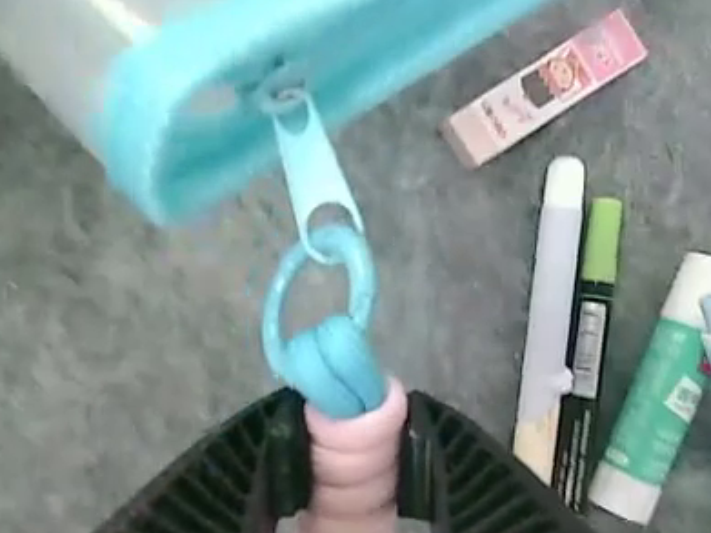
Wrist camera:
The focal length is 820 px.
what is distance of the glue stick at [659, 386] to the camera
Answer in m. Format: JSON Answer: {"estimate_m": 0.236}
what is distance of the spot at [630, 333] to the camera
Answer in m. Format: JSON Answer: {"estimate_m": 0.249}
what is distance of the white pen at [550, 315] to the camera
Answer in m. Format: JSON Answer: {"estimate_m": 0.240}
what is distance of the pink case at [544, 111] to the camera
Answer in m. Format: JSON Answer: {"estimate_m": 0.230}
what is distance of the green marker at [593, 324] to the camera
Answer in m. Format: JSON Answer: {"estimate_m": 0.243}
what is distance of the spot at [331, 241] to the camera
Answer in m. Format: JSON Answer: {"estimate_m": 0.119}
